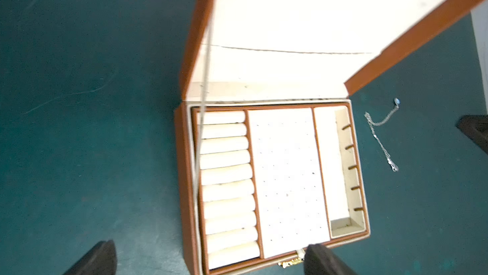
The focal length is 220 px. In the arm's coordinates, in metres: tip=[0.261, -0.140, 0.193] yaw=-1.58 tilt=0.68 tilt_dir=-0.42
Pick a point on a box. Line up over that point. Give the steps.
Box: at (315, 10)
Going straight down, the gripper lands at: (163, 196)
Error right in the picture ≈ 0.102 m
Error up in the picture ≈ 0.152 m
Picture right, in the arm's axes = (cos(yaw), sin(yaw)) = (cos(-1.58), sin(-1.58)) = (-0.009, -1.000)
Picture up, in the arm's axes = (-sin(yaw), cos(yaw)) = (1.000, -0.009)
Move = error right × picture right + error up × picture up = 0.102 × (-0.009, -1.000) + 0.152 × (1.000, -0.009) = (0.151, -0.103) m
Goal = tip + move = (0.261, -0.140) + (0.151, -0.103) = (0.412, -0.243) m
Distance to move = √(0.151² + (-0.103)²) = 0.183 m
Lined up before moving (within 0.02 m)? 0.183 ≥ 0.02, so no
